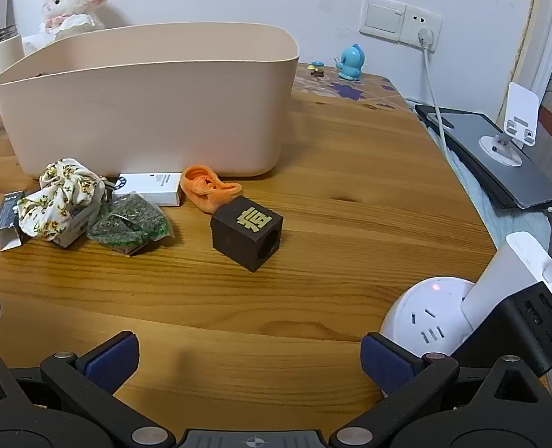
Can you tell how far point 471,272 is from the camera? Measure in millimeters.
about 266 millimeters

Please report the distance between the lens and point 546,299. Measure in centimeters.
about 11.8 centimeters

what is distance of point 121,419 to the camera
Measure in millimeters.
about 56 millimeters

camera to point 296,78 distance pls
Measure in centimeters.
about 57.5 centimeters

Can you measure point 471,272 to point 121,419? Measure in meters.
about 0.292 meters

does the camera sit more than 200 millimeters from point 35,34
yes

